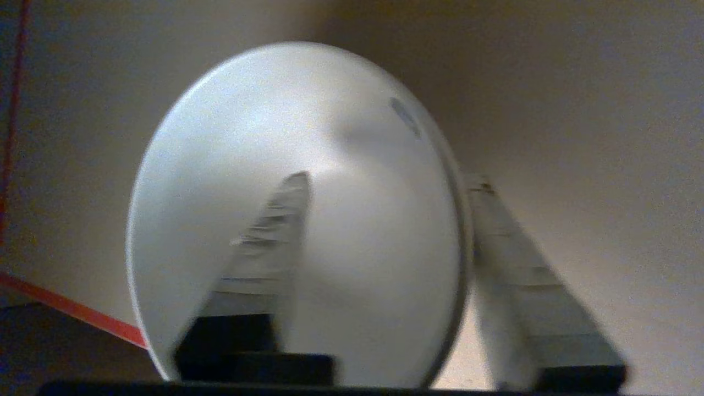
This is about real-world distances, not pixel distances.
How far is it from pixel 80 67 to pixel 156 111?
8.8cm

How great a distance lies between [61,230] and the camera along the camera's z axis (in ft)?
0.801

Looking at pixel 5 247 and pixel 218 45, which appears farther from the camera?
pixel 5 247

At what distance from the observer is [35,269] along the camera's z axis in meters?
0.254

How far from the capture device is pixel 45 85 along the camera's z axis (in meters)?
0.258

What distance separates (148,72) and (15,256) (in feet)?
0.611

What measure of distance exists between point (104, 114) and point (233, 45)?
109 millimetres

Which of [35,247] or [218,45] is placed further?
[35,247]

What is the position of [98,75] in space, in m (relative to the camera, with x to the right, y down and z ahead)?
(-0.170, -0.083, 0.233)

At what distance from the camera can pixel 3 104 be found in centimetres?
28.2

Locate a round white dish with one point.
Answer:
(329, 219)

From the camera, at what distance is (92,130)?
23.3 centimetres

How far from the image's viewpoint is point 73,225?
238mm

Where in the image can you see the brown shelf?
(578, 181)

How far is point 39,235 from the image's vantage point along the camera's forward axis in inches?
10.04

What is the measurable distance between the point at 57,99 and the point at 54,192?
0.067m

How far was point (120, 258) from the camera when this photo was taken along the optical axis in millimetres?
216

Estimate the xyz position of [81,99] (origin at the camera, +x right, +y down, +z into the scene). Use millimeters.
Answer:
(-188, -69, 240)
